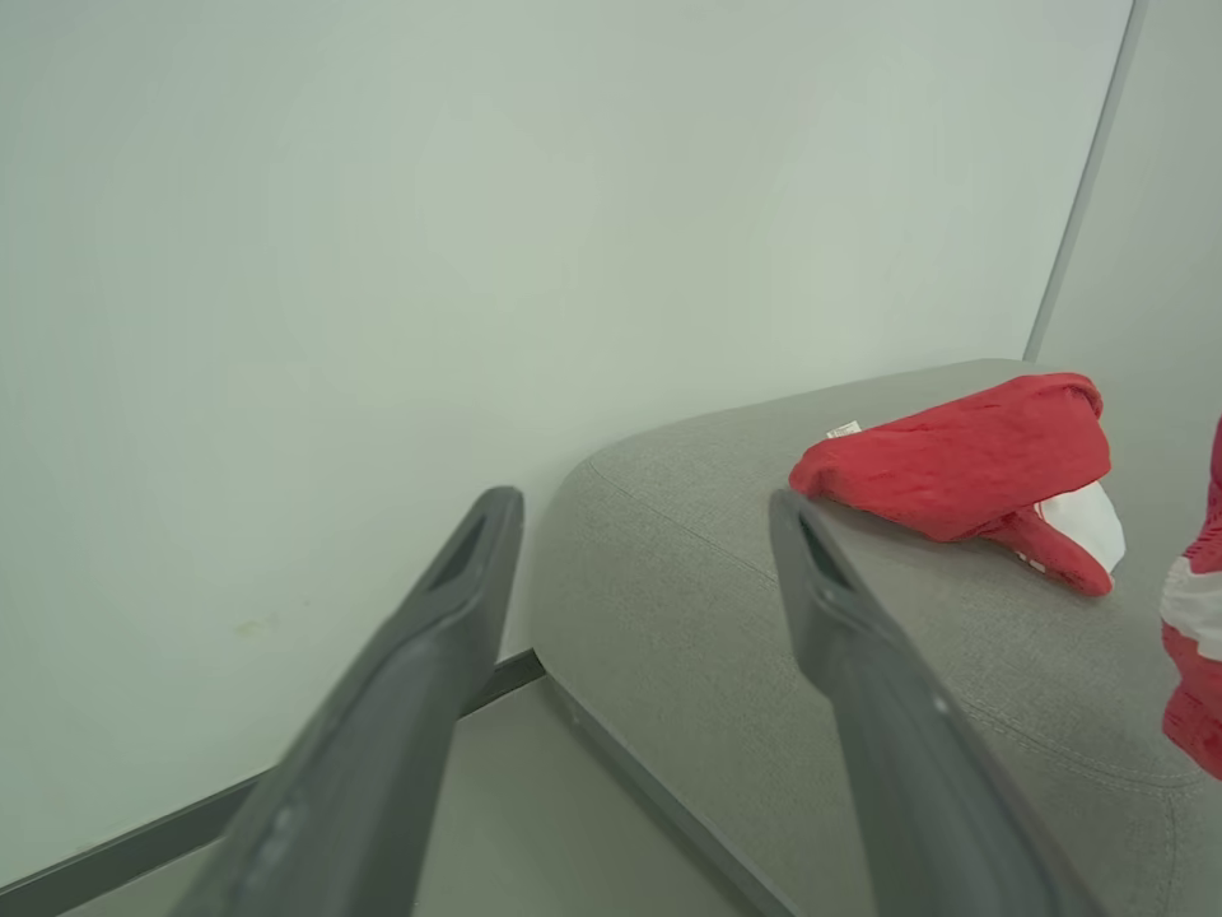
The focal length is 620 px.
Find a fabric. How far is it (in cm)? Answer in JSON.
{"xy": [955, 469], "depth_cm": 43.4}
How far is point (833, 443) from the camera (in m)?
0.476
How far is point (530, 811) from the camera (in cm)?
62.8
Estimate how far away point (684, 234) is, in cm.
66.1
